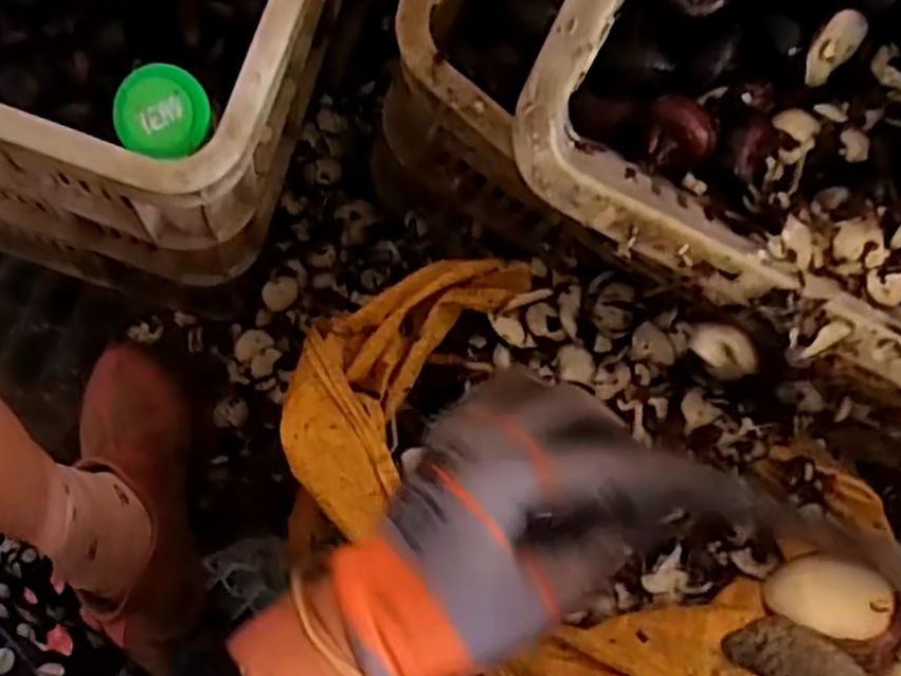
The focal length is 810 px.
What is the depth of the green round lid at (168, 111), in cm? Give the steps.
Edges: (112, 111), (212, 111)
Real size ≈ 5.0 cm
Size in pixels = 212 - 112 = 100 px
Depth = focal length × real size / size in pixels = 810 × 5.0 / 100 = 40.5 cm
